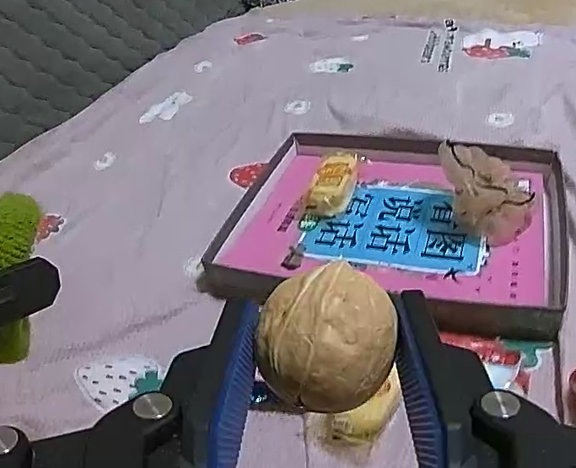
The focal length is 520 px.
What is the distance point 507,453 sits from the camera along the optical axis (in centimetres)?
6.6

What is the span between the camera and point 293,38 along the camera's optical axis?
930 millimetres

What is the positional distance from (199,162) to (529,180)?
0.386m

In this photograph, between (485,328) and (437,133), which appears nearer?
(485,328)

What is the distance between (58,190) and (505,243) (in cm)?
51.9

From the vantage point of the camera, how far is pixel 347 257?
0.466 m

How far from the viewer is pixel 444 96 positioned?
66.0 cm

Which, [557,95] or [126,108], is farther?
[126,108]

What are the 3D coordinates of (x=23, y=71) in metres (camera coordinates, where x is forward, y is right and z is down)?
(0.778, -0.462, -0.265)

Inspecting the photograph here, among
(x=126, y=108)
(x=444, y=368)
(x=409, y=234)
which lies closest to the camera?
(x=444, y=368)

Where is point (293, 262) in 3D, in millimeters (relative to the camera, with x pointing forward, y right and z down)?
(472, 5, 26)

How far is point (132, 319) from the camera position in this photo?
0.435 meters

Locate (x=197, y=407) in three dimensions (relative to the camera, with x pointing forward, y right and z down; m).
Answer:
(0.081, -0.015, 0.029)

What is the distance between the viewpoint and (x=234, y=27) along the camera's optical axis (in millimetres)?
1037

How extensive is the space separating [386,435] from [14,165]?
0.626 m

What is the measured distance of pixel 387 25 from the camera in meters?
0.923

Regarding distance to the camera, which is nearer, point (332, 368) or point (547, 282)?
point (332, 368)

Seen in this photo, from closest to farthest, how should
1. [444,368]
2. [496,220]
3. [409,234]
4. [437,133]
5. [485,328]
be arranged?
[444,368], [485,328], [496,220], [409,234], [437,133]

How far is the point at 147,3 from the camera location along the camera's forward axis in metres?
1.026

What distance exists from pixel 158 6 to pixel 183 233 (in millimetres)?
754

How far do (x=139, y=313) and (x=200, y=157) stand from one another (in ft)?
0.860

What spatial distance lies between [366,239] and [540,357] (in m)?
0.196

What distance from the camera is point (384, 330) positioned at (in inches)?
4.25
